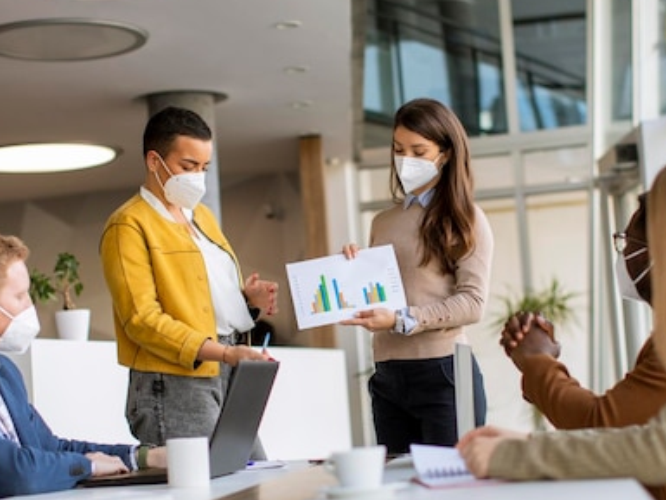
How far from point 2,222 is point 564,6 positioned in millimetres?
6107

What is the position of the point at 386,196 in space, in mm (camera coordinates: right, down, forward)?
(510, -510, 13270)

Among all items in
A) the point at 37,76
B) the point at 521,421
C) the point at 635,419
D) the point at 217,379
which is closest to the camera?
the point at 635,419

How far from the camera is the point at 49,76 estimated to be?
9.17m

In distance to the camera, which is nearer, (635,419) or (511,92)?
(635,419)

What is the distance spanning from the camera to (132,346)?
11.6 ft

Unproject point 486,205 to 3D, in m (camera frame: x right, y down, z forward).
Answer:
(1.43, -0.42, 12.90)

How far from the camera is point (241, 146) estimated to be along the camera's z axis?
12341 millimetres

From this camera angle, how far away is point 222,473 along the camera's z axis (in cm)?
286

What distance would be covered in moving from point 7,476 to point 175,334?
2.71 ft

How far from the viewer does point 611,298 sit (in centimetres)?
1132

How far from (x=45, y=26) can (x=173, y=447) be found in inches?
224

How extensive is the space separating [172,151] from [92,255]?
1069 centimetres

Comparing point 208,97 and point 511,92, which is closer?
point 208,97

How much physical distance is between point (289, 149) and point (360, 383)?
7.48 feet

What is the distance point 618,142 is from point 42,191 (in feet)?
20.8

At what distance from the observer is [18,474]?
2605mm

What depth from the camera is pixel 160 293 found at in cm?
356

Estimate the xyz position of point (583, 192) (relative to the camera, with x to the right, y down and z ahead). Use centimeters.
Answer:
(229, -52, 1268)

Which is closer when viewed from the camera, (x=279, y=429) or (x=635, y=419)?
(x=635, y=419)

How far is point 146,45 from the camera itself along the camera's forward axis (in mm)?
8519

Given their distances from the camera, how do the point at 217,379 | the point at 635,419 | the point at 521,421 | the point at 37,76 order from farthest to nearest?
1. the point at 521,421
2. the point at 37,76
3. the point at 217,379
4. the point at 635,419

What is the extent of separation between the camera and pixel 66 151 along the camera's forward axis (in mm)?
11678
